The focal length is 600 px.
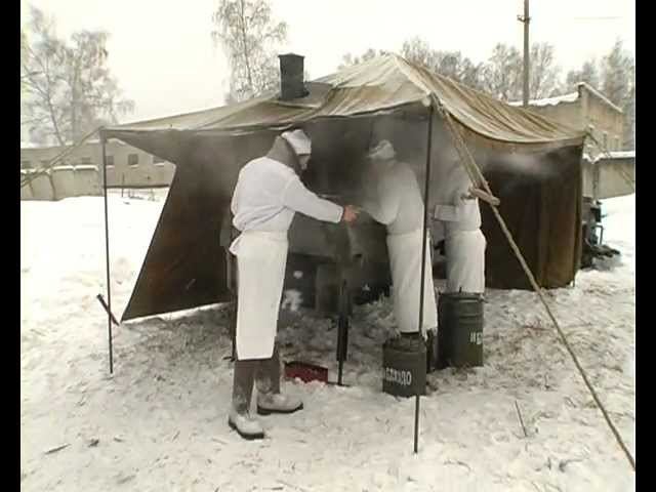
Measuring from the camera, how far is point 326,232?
493cm

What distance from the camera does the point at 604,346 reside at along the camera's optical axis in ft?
16.9

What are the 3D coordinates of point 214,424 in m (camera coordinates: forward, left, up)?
(3.82, 0.72, -1.14)

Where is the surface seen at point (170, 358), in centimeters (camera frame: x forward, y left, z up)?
(507, 133, -95)

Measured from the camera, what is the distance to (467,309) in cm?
453

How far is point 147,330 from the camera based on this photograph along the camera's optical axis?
5.80m

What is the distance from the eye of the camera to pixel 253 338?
364cm

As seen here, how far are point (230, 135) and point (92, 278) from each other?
372 cm

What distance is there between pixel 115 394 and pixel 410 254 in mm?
2392

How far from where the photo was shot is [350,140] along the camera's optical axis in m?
5.52

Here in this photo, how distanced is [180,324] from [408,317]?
2.71 metres

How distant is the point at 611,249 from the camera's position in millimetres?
9578

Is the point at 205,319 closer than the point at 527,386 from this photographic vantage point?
No

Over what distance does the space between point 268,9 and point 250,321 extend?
1621 cm

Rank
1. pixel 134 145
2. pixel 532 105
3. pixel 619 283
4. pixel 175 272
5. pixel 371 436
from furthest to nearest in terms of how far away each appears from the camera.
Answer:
pixel 532 105 → pixel 619 283 → pixel 175 272 → pixel 134 145 → pixel 371 436

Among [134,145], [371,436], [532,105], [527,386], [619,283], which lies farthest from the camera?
[532,105]

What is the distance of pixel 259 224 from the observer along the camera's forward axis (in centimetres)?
365

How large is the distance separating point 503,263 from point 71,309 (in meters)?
5.02

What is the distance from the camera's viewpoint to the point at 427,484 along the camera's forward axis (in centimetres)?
304

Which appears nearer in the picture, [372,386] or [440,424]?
[440,424]

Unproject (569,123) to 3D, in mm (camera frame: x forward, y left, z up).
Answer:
(18125, -7312, 3710)

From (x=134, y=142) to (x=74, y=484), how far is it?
2863 millimetres

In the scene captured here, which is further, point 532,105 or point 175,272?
point 532,105
